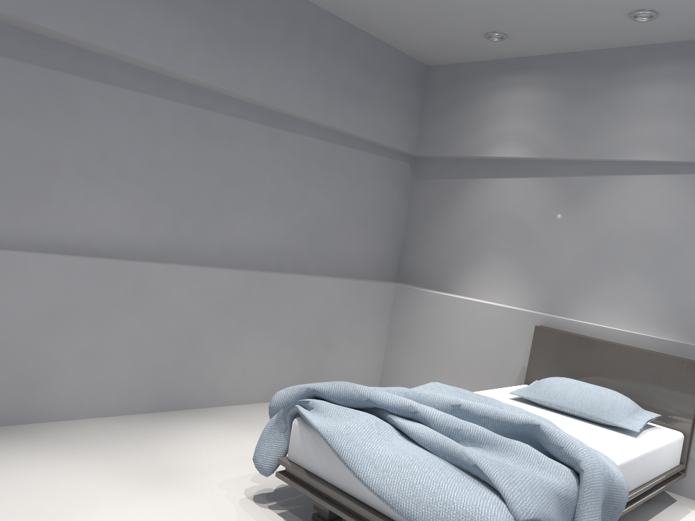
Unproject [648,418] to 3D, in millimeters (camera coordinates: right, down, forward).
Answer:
(1659, 870, 3317)

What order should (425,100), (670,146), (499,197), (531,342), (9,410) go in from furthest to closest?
(425,100)
(499,197)
(531,342)
(670,146)
(9,410)

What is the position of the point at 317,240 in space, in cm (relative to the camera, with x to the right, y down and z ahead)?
(-23, -15, 455)

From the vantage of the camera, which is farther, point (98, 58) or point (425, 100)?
point (425, 100)

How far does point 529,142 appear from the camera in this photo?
14.4 ft

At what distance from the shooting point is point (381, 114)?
472 cm

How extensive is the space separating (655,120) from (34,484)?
397 centimetres

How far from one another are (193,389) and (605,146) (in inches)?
123

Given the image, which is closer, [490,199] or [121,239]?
[121,239]

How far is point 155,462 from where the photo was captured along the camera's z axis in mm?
2922

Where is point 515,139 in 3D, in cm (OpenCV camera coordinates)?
(125, -90, 448)

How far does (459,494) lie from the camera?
1978mm

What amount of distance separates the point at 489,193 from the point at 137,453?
3115mm

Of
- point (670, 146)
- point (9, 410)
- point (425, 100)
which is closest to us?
point (9, 410)

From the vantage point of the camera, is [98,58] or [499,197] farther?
[499,197]

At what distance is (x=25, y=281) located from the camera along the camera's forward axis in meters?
3.06

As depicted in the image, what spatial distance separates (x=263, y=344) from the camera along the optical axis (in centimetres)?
411

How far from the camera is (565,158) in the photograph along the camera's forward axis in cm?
421

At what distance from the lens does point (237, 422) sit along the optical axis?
3693mm

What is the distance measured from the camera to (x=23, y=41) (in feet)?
9.77

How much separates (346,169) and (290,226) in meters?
0.68

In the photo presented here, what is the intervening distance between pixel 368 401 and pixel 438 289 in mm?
2501

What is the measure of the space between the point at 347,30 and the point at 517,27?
119cm
